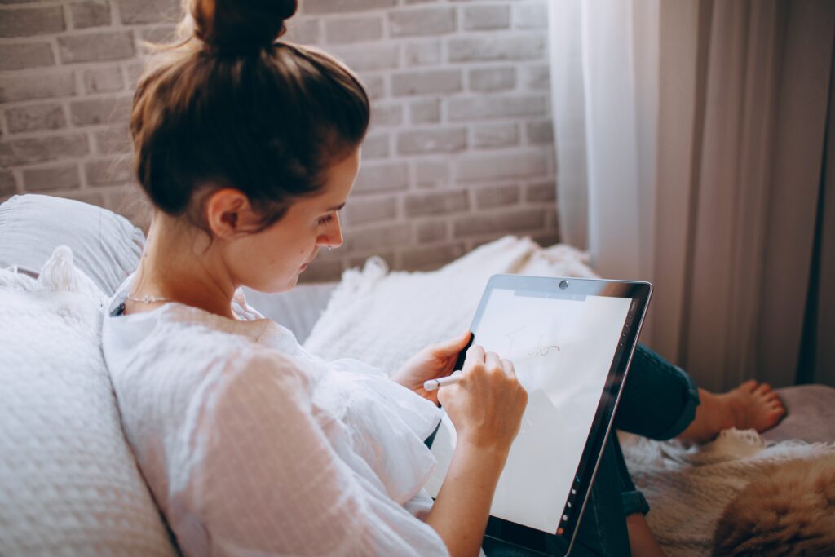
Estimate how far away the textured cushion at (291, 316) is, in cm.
133.9
